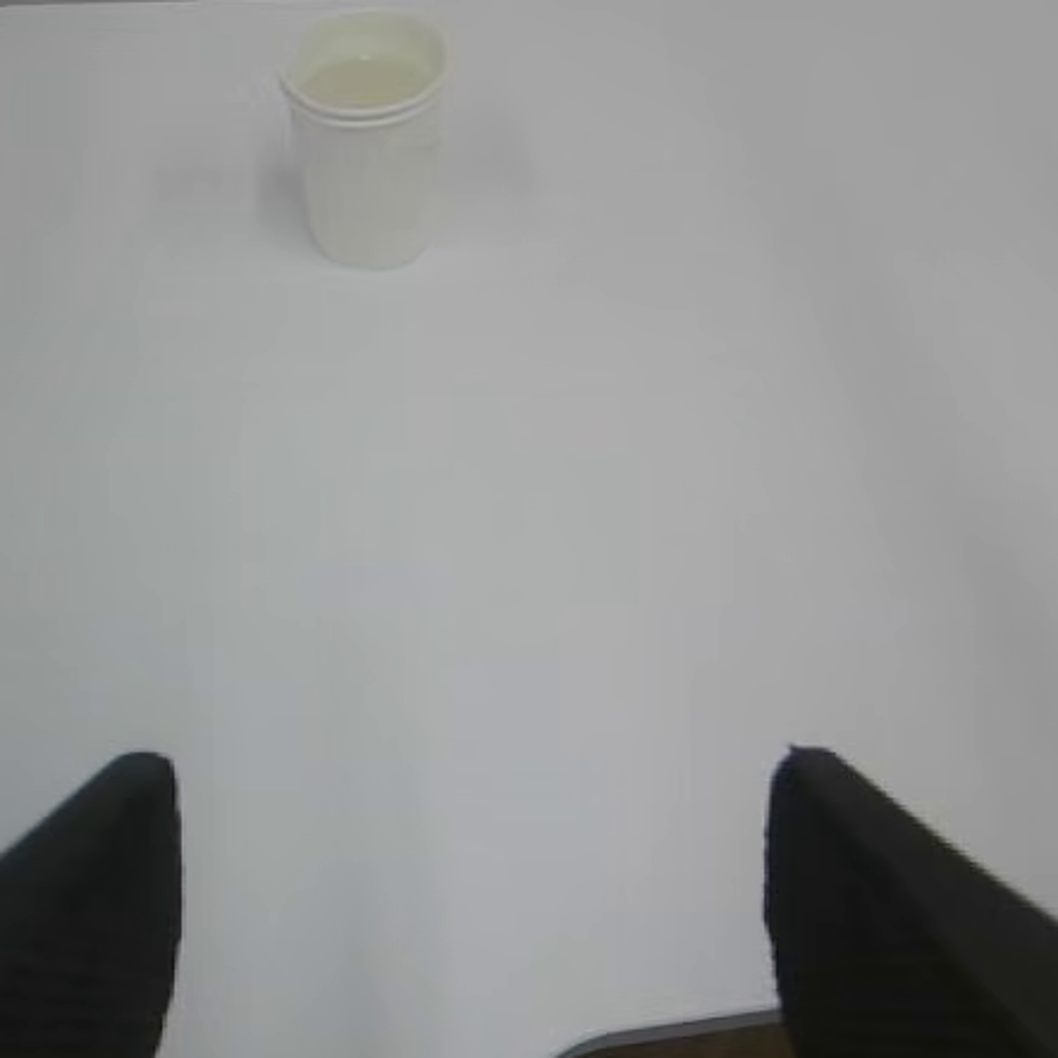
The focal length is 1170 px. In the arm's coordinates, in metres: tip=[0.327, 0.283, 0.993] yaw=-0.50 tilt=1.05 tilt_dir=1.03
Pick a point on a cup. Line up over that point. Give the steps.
Cup: pixel (366, 72)
Spot straight below the gripper: below the image
Gap right in the image ≈ -0.031 m
Gap up in the image ≈ 0.410 m
Image right, in the arm's axes = (cos(yaw), sin(yaw)) = (cos(-0.50), sin(-0.50)) = (0.878, -0.479)
Image up, in the arm's axes = (-sin(yaw), cos(yaw)) = (0.479, 0.878)
Move = gap right × image right + gap up × image up = -0.031 × (0.878, -0.479) + 0.410 × (0.479, 0.878) = (0.169, 0.375) m
Target = tip + move = (0.327, 0.283) + (0.169, 0.375) = (0.496, 0.658) m
Distance to move = √(0.169² + 0.375²) = 0.411 m
Lined up already (within 0.02 m)? 0.411 ≥ 0.02, so no
